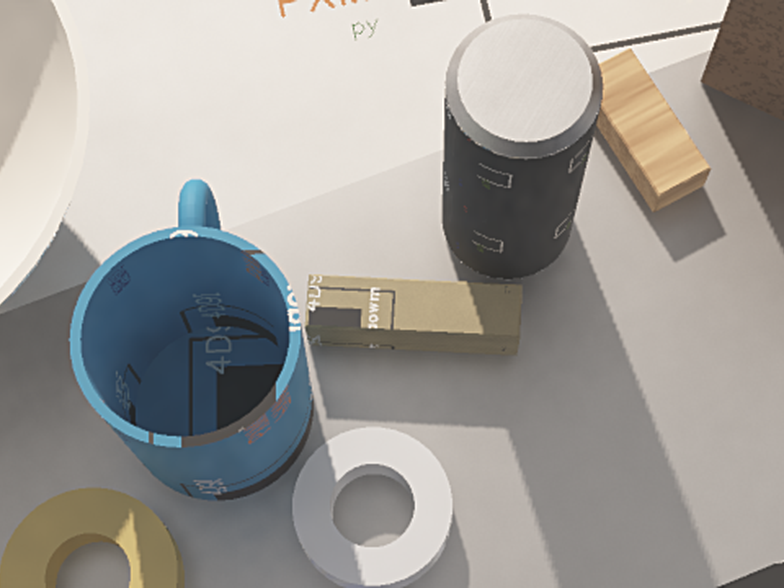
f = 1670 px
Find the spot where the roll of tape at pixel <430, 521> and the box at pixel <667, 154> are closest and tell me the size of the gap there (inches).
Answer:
5.4 in.
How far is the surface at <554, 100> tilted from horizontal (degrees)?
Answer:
0°.
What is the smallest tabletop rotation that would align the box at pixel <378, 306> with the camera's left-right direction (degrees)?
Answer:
3°.
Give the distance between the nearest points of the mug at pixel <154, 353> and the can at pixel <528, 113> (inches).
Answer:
2.9 in.
